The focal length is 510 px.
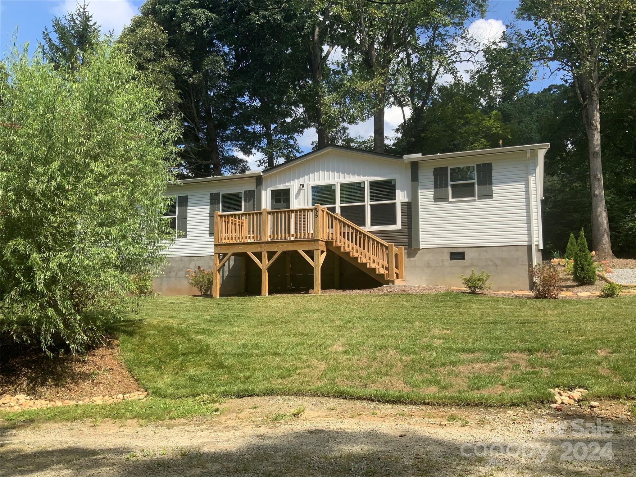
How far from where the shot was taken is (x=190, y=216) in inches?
685

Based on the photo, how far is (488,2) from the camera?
1007 inches

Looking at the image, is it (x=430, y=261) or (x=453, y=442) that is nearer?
(x=453, y=442)

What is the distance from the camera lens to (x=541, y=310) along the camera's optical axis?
33.0 feet

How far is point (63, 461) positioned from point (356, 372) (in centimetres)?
397

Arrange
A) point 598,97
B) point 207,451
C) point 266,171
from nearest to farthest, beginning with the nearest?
1. point 207,451
2. point 266,171
3. point 598,97

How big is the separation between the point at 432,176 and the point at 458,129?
13.3 m

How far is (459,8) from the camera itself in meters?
24.8

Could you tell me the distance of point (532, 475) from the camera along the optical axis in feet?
12.3

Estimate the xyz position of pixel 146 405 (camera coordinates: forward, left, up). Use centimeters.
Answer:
(666, 226, -219)

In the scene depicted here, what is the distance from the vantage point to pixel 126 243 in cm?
867

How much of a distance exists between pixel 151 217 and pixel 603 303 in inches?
359

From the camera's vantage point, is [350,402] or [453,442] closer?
[453,442]

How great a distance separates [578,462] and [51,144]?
806 centimetres

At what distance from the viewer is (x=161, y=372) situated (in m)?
7.96

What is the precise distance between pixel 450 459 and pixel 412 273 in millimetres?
10698

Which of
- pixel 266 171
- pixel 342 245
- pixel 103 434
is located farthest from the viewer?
pixel 266 171

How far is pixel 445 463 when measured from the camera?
4043 mm

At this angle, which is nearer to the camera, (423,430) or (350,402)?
(423,430)

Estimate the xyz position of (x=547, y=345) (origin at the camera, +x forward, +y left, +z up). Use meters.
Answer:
(7.57, -3.42, -1.60)

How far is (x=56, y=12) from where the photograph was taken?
25922 millimetres

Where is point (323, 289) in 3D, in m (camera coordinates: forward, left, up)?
(15.09, -0.16, -1.51)

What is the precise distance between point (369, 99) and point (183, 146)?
9529 millimetres
